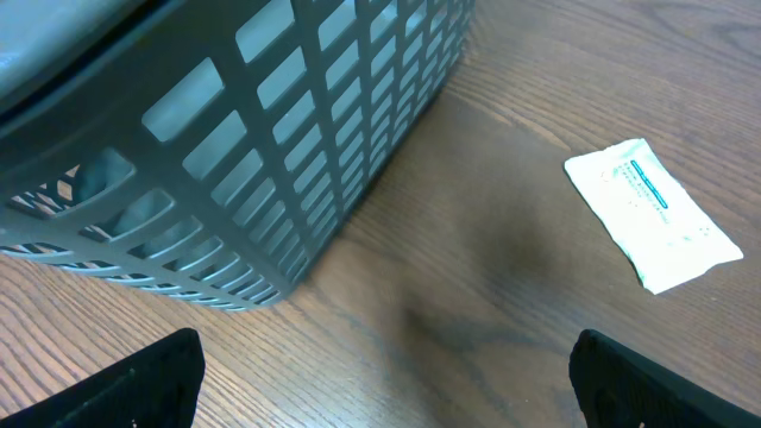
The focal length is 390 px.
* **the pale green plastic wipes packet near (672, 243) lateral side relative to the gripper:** right
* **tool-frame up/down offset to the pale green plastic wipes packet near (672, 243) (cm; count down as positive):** 9
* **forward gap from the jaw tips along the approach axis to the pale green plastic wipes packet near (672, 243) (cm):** 20
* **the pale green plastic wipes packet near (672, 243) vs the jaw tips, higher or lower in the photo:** higher
